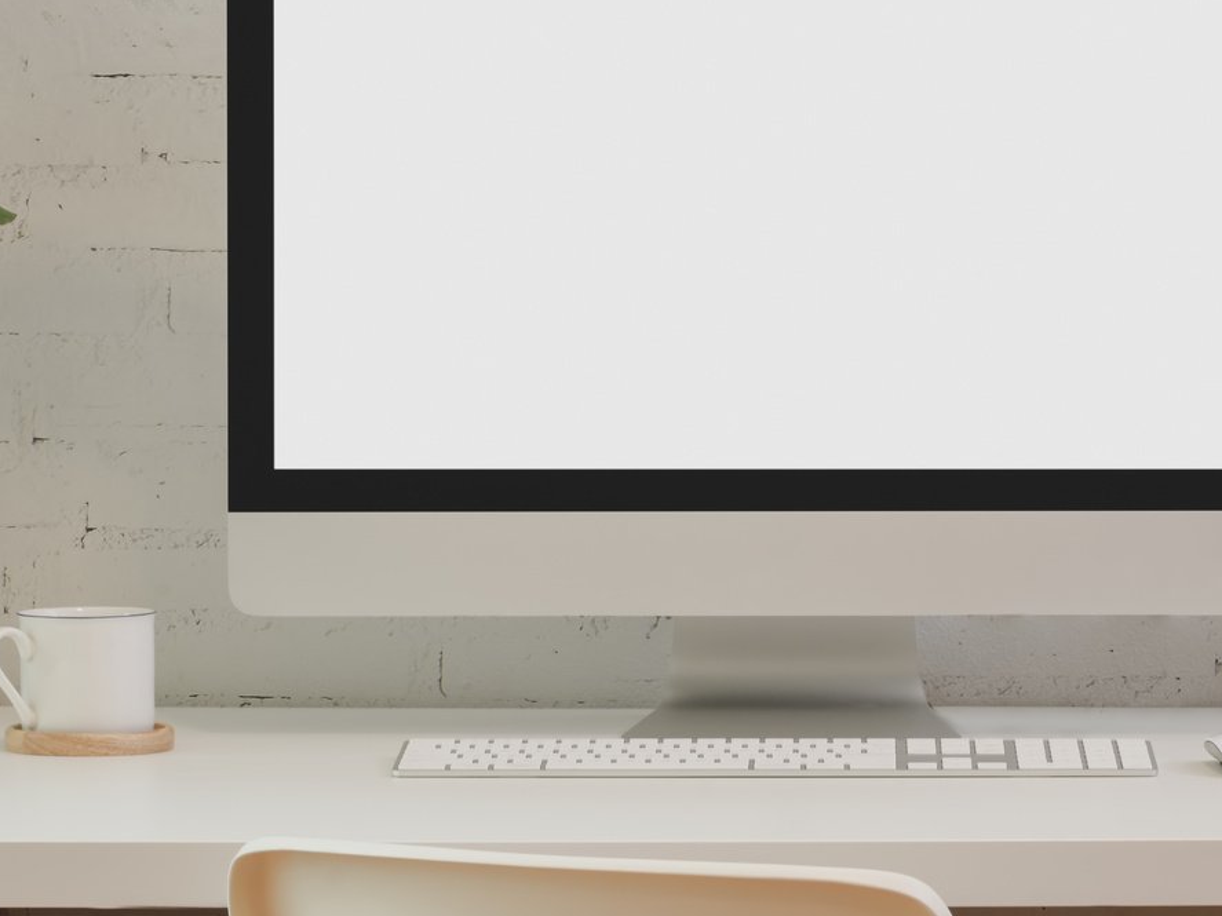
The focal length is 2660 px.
Roughly how far is the imac computer at (x=792, y=240) from the white keyboard at (x=772, y=758) in the actual scene?
A. 1.2 m B. 0.5 m C. 0.3 m D. 0.8 m
=> C. 0.3 m
Length of the white keyboard at (x=772, y=758)?
A. 0.2 m B. 0.8 m C. 0.4 m
=> C. 0.4 m
